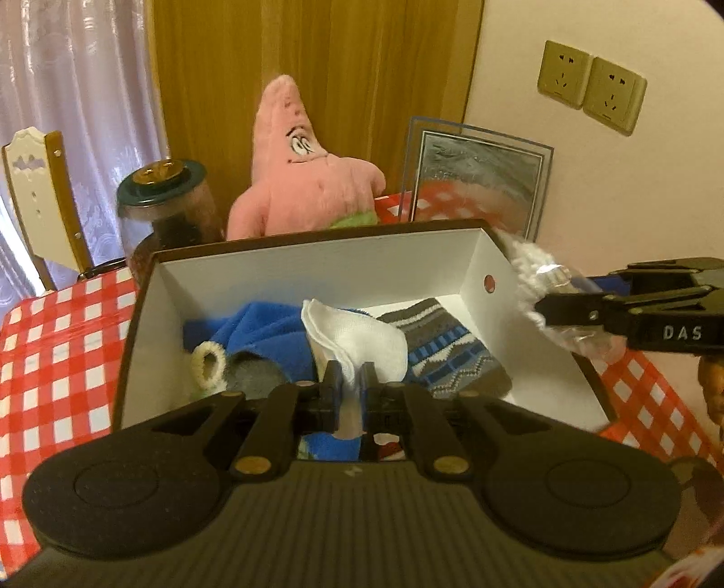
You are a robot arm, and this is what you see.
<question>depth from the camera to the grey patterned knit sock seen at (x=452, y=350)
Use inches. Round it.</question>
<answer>About 13 inches.</answer>
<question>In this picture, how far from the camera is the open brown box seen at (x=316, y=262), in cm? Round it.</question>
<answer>About 33 centimeters.</answer>
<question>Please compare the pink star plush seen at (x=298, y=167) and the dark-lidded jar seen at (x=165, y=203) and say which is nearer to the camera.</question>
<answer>The dark-lidded jar.</answer>
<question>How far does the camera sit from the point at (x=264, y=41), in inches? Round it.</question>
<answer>About 13 inches.</answer>
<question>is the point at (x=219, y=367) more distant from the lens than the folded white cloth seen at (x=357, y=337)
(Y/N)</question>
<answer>Y.</answer>
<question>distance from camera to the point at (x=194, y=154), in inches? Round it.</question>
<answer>About 15 inches.</answer>
